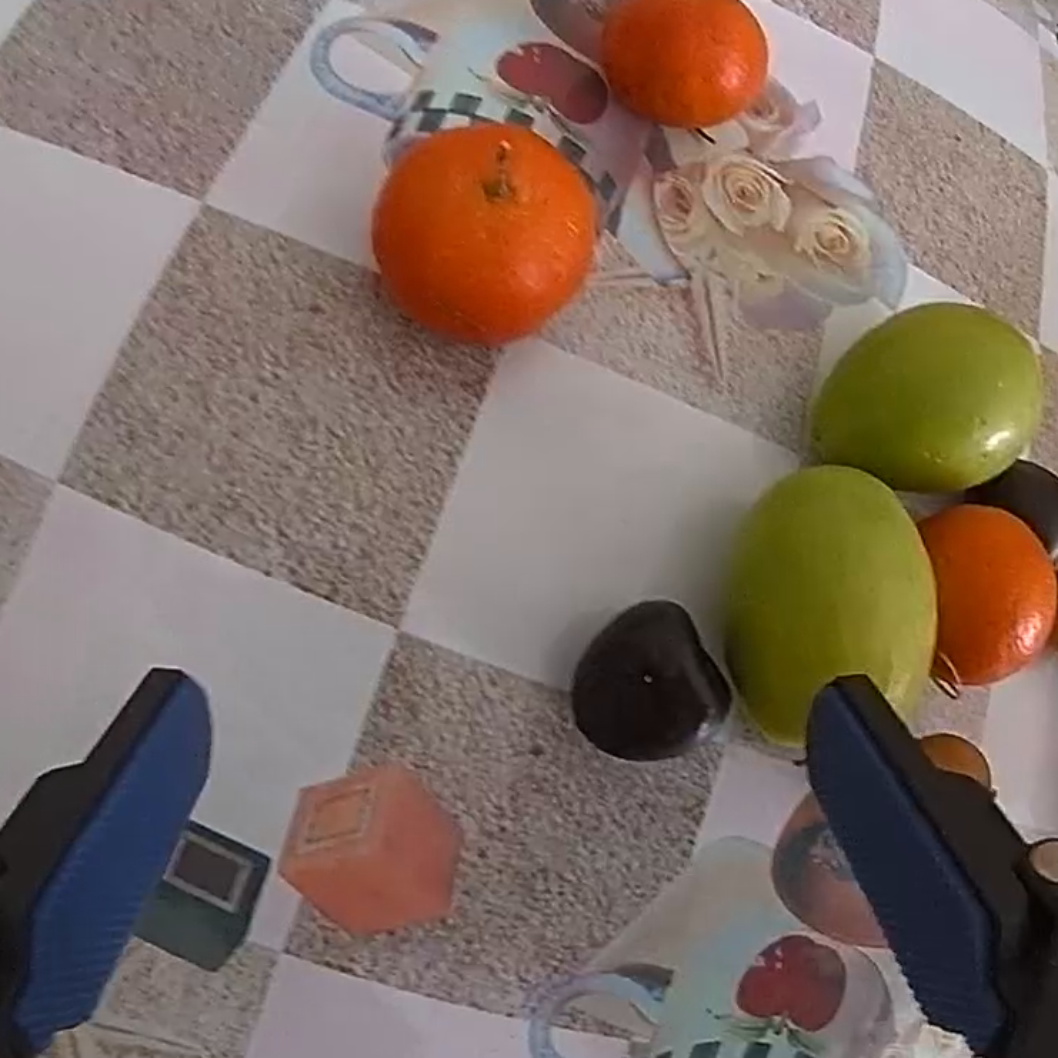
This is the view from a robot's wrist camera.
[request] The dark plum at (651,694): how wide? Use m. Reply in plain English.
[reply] The dark plum at (651,694) has a width of 0.026 metres.
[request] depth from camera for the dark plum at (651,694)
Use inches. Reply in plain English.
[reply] From the viewpoint of this photo, the dark plum at (651,694) is 5.4 inches away.
